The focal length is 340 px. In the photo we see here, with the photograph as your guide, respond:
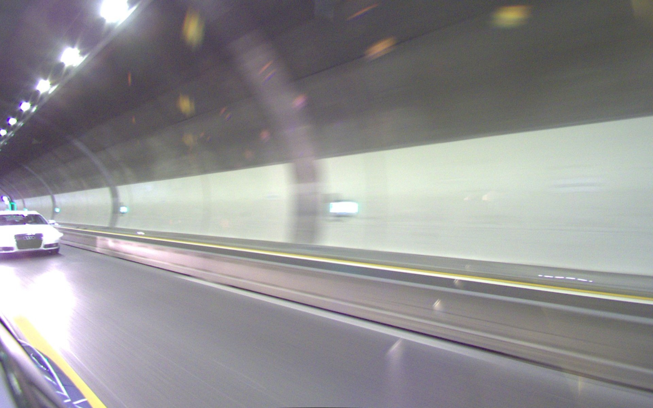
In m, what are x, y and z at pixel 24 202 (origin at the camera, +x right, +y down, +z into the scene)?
(-44.26, -0.04, 50.58)

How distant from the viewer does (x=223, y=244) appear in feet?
44.0

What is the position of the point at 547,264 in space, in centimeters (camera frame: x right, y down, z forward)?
(491, 130, 738)

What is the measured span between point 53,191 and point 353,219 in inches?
1581

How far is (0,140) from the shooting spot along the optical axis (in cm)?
2987

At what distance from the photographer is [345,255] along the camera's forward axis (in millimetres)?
9748

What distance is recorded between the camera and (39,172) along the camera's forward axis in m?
35.5

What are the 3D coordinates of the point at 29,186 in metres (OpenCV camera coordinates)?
(-36.92, -2.04, 42.89)

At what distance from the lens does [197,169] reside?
1697cm

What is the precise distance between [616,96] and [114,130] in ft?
70.7

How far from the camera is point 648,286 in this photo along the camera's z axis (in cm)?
560

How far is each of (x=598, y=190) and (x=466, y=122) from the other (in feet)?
10.1

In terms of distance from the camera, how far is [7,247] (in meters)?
11.8

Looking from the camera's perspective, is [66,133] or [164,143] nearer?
[164,143]

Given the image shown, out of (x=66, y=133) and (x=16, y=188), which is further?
(x=16, y=188)

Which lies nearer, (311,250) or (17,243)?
(311,250)

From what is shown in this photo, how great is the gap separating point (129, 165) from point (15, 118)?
9.17 m

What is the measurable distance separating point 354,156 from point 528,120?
4.87 meters

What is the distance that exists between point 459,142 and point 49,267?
1103cm

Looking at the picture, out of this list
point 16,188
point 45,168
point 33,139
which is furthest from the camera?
point 16,188

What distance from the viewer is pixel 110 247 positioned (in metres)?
10.6

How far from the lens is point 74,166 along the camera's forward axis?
2785 centimetres

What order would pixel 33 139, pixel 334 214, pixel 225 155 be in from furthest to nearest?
pixel 33 139, pixel 225 155, pixel 334 214
